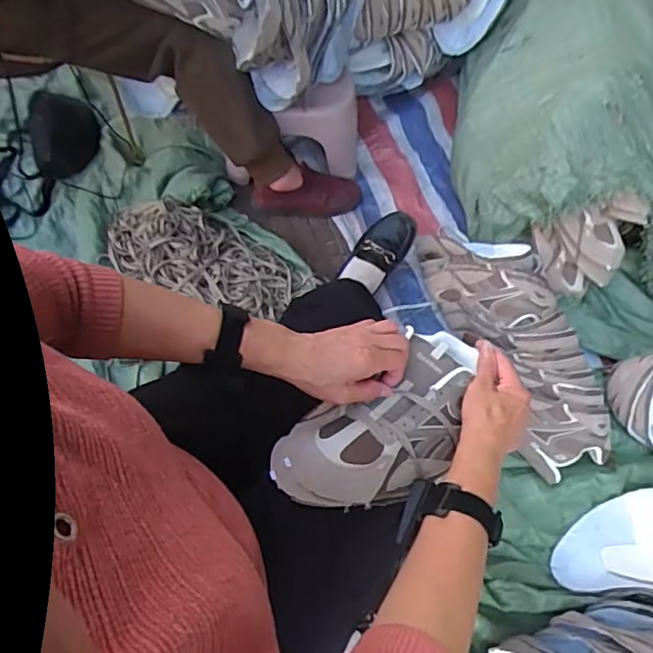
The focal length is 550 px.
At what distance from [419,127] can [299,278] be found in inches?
20.90

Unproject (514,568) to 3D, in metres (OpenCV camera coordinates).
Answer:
(0.293, 0.376, 0.861)

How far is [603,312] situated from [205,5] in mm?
909

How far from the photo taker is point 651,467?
3.126 ft

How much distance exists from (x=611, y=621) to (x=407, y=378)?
0.545m

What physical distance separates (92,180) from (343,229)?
528 millimetres

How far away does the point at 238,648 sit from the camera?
280mm

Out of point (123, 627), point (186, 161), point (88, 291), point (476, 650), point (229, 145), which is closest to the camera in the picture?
point (123, 627)

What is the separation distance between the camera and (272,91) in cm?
104.1

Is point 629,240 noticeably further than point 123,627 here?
Yes

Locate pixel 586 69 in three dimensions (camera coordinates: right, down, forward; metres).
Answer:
(0.467, -0.462, 0.995)

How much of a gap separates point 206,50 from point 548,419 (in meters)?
0.815

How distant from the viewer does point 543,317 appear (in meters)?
0.944

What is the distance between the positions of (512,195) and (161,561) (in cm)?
92.1

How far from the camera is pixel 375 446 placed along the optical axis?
21.38 inches

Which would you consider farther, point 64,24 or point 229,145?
point 229,145

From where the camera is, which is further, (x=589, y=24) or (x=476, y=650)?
(x=589, y=24)

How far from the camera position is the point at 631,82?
0.963 metres

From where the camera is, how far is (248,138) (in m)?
1.005

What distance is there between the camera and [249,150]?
1.021m

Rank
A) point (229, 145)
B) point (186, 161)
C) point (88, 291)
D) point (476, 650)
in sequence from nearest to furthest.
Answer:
point (88, 291)
point (476, 650)
point (229, 145)
point (186, 161)

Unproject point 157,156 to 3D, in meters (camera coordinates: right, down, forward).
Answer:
(-0.350, -0.351, 1.143)

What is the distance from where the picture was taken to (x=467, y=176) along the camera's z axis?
1138 millimetres
